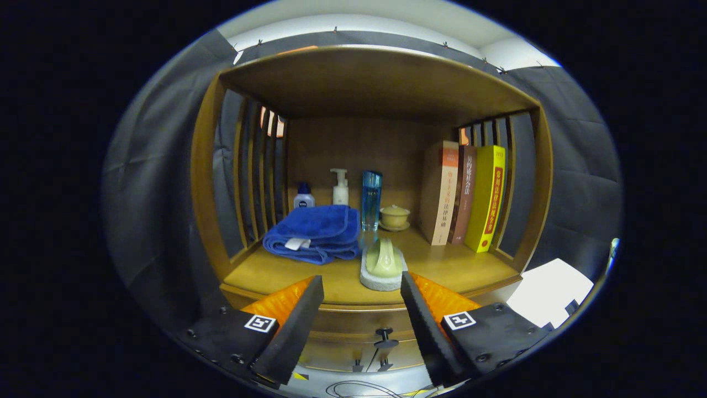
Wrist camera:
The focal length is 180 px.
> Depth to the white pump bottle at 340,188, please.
49.8 cm
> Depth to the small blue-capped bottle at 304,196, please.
49.1 cm
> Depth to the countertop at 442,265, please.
30.2 cm
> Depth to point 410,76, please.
20.4 cm
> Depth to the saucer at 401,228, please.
47.7 cm
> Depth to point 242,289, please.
21.1 cm
